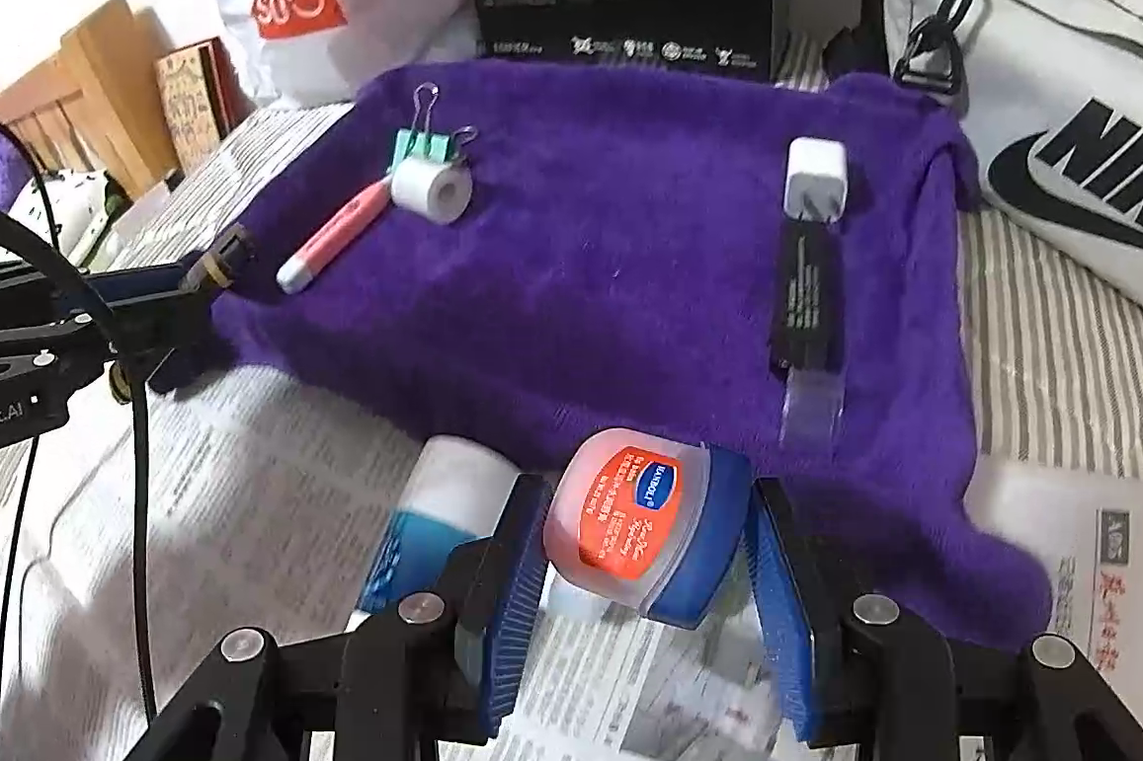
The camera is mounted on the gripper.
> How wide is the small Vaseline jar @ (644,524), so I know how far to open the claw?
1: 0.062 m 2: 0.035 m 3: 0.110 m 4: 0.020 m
2
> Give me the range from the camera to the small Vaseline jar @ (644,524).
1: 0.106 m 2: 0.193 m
1
